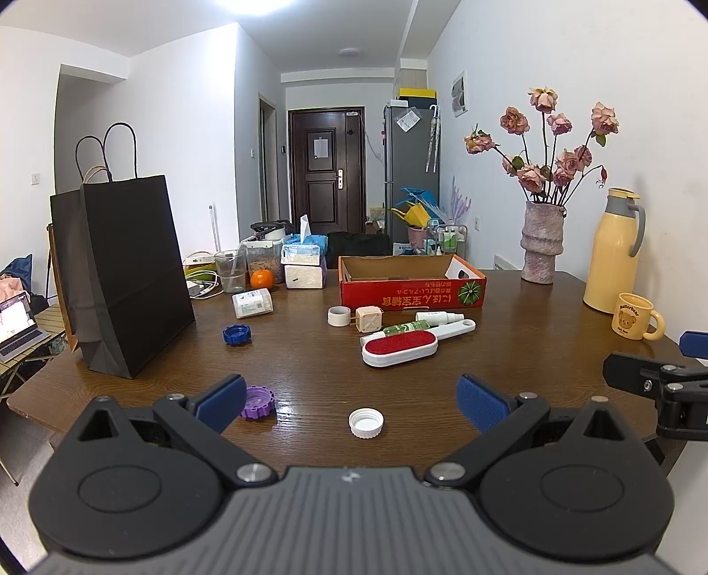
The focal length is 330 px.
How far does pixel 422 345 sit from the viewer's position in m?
0.520

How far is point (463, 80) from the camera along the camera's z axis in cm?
206.8

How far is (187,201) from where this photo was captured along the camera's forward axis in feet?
9.480

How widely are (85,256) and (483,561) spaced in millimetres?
563

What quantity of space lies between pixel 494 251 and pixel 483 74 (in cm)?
119.1

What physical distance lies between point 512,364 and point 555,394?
0.327ft

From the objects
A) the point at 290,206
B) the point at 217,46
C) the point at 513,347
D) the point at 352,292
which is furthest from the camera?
the point at 290,206

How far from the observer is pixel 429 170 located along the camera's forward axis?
320.8 centimetres

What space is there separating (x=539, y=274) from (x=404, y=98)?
2.985m

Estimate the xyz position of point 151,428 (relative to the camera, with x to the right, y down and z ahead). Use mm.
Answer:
(-59, 39, 79)

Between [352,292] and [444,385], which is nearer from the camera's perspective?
[444,385]

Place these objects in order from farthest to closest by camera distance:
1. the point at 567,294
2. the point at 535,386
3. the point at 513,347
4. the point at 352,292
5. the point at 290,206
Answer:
the point at 290,206
the point at 567,294
the point at 352,292
the point at 513,347
the point at 535,386

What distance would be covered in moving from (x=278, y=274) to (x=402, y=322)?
1.329 feet

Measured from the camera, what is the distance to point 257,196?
357.9 cm

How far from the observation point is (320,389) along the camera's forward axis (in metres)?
0.461

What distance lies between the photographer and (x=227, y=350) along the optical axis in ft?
1.848

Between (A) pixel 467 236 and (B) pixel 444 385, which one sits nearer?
(B) pixel 444 385

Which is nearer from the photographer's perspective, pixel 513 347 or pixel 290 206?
pixel 513 347

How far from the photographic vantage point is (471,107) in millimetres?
2020

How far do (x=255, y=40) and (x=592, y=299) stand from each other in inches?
154.01

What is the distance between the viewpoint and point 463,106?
7.088 ft

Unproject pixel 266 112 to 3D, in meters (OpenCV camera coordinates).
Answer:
(-1.145, -2.436, 3.822)

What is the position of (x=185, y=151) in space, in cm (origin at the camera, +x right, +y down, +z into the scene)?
(-162.7, -140.5, 271.2)
